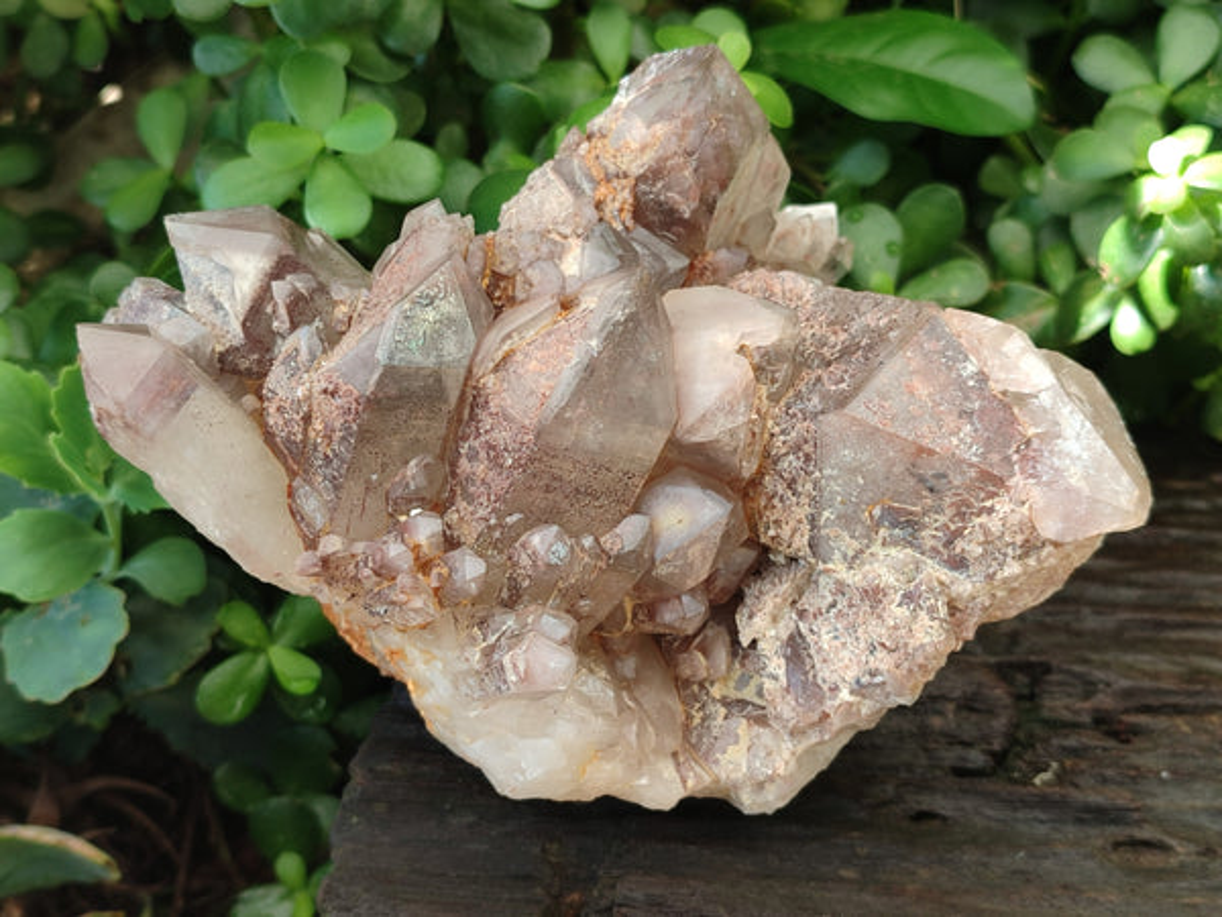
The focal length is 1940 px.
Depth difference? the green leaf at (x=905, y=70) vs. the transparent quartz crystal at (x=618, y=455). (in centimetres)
9.7 cm
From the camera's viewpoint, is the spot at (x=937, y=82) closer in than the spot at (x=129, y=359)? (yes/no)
no
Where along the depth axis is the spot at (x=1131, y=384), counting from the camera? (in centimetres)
50.2 cm
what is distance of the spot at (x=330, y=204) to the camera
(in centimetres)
42.8 cm
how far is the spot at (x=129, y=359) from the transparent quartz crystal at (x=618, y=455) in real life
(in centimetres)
9.3 cm
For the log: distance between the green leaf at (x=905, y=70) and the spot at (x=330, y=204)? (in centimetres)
14.0 cm
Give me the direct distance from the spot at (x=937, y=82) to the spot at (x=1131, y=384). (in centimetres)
10.2 cm
